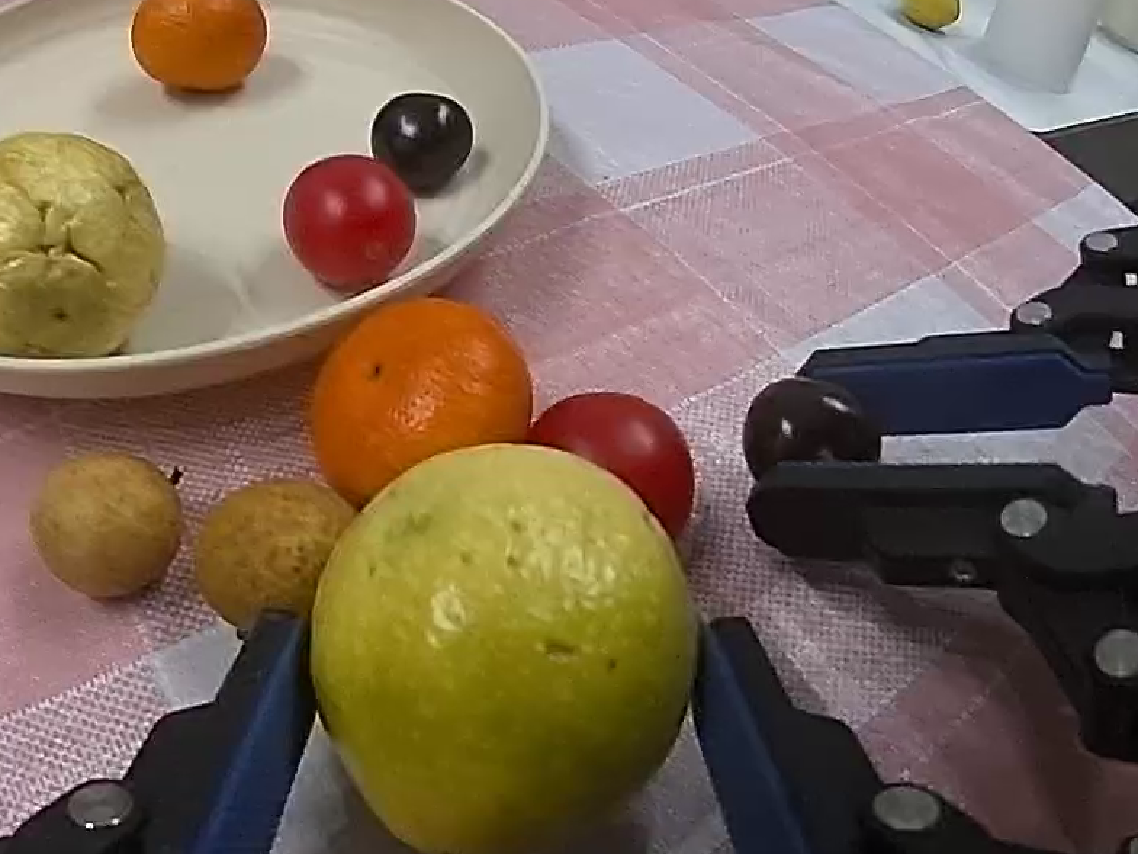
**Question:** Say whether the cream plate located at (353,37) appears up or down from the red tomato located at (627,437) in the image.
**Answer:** Up.

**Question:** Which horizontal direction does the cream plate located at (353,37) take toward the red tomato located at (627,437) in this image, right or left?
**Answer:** Right.

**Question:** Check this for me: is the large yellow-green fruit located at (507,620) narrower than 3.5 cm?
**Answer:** No.

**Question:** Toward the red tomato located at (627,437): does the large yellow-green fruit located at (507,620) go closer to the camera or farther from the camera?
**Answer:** Farther.

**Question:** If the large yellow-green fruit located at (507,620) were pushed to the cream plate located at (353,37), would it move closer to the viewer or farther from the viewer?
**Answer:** Farther.

